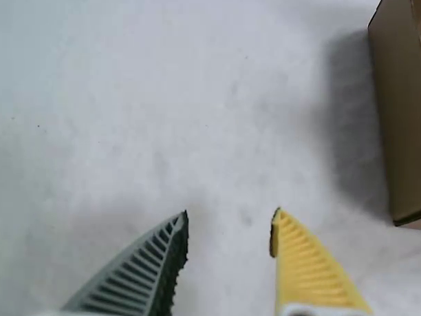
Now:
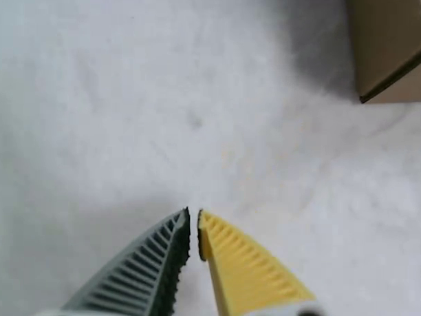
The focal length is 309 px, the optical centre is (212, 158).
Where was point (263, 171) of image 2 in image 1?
hidden
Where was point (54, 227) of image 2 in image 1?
hidden
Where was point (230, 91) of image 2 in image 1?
[279, 197]
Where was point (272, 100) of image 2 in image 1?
[315, 210]
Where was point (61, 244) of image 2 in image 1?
hidden
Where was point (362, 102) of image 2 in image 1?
[396, 225]
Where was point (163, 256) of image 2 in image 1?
on the gripper
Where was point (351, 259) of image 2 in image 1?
out of view
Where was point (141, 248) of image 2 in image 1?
on the gripper
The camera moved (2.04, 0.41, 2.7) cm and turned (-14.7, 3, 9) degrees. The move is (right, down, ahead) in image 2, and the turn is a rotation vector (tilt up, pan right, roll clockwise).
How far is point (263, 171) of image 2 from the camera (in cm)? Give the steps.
Match in image 1: hidden, so can't triangulate
Depth ≈ 15.6 cm
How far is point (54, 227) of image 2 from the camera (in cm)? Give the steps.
Match in image 1: hidden, so can't triangulate
Depth ≈ 15.5 cm
